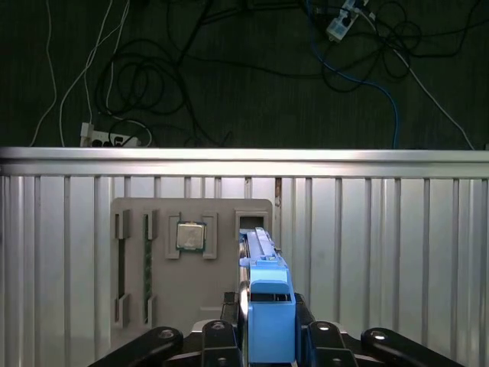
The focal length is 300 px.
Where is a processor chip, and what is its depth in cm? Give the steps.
Pixel: (191, 232)
Opposite edges: (176, 236), (205, 236)
Span in pixels = 205 - 176 = 29 px
Physical span ~ 3.6 cm
Distance from the camera = focal length * physical span / span in pixels = 300 * 3.6 / 29 = 37.2 cm
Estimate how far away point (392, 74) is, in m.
1.246
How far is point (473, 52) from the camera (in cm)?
124.6
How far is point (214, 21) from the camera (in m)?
1.230
